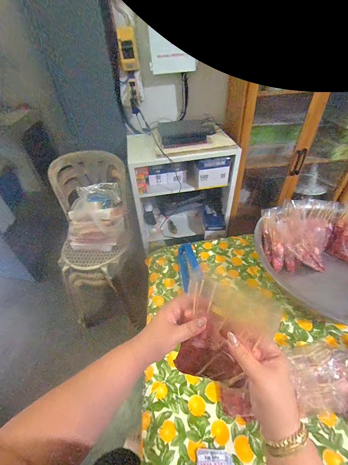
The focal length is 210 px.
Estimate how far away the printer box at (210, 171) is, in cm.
101.1
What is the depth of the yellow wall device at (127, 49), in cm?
91.8
